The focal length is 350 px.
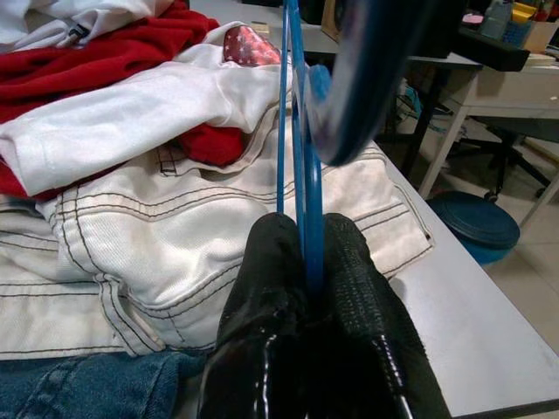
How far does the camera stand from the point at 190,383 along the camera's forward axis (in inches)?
6.60

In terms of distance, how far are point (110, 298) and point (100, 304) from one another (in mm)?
23

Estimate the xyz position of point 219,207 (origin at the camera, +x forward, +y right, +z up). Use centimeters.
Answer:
(18.1, -3.0, -0.1)

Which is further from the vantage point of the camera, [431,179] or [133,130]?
[431,179]

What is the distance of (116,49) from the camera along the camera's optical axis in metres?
0.226

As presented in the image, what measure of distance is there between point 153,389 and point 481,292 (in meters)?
0.224

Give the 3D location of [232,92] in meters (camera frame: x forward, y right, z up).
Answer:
(0.220, -0.029, 0.071)

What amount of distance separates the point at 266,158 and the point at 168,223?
0.080 metres

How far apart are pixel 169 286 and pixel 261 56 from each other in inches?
8.10

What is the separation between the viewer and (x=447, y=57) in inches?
34.27

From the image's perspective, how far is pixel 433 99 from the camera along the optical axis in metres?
0.934

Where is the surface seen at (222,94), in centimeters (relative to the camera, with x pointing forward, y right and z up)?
(20.9, -3.3, 6.6)

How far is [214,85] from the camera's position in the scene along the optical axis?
0.701 ft

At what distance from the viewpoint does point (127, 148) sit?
0.570ft

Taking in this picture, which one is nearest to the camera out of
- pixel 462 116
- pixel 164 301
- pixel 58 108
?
pixel 164 301

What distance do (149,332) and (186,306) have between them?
0.075ft

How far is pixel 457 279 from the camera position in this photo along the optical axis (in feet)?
0.847

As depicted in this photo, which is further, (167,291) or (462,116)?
(462,116)

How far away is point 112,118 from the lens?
0.606ft

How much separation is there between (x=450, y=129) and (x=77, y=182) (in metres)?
1.002

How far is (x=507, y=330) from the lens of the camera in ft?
0.745

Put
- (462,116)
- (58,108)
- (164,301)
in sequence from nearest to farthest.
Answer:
(164,301) < (58,108) < (462,116)

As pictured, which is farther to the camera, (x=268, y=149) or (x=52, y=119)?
(x=268, y=149)
